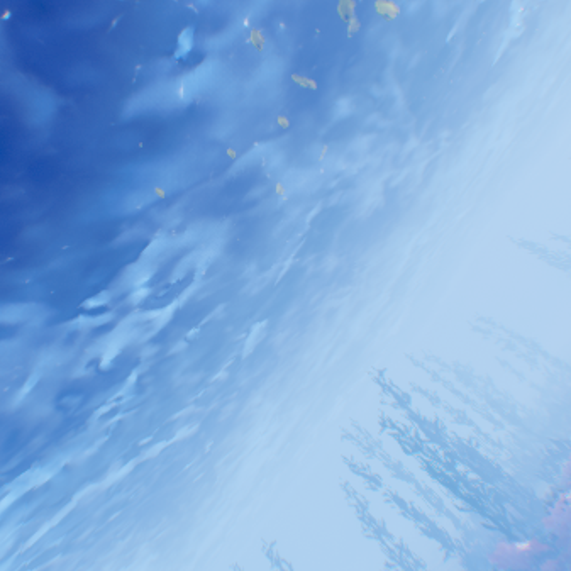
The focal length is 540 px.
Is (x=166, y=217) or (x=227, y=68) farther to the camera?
(x=166, y=217)

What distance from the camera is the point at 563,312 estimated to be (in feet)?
246

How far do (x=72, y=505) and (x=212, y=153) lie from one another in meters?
14.1

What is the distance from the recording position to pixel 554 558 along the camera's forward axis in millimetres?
16827

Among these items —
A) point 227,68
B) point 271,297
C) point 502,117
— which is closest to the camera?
point 227,68

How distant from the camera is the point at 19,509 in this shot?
1569 cm

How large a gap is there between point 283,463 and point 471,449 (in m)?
38.1

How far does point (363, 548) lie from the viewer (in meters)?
80.3

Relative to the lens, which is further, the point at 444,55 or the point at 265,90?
the point at 444,55

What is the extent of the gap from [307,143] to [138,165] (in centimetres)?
647

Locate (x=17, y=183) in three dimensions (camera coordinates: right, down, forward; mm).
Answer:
(-4275, -1628, 8110)

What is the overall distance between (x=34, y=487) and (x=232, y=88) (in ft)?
41.6

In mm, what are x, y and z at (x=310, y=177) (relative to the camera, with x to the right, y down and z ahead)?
(712, -3450, 17019)

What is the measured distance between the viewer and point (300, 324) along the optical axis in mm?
27700

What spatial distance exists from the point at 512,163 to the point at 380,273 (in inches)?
880

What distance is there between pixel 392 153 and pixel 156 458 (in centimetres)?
1596

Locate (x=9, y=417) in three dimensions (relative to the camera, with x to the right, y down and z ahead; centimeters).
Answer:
(-647, 305, 1217)

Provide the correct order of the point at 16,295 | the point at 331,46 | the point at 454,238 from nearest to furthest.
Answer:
the point at 16,295
the point at 331,46
the point at 454,238

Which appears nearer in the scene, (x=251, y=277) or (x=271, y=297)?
(x=251, y=277)

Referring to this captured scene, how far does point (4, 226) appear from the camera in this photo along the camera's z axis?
8435 mm

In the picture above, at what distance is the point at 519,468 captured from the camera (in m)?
30.2

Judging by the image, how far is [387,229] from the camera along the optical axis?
95.7 ft

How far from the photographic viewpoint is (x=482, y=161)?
124ft
